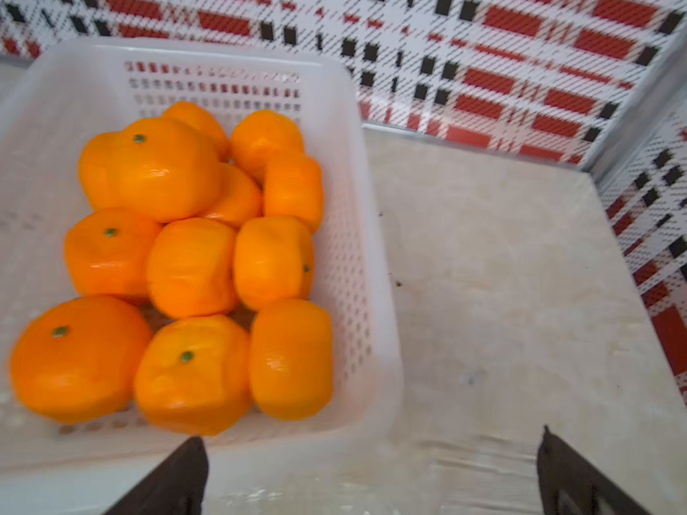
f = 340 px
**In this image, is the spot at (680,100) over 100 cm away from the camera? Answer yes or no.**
No

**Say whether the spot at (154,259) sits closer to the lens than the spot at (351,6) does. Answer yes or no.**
Yes

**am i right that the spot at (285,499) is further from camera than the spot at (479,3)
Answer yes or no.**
No

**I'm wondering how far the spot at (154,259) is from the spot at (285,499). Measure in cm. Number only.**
19.2

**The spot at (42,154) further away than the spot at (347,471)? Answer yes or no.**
Yes

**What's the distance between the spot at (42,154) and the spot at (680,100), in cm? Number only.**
66.8

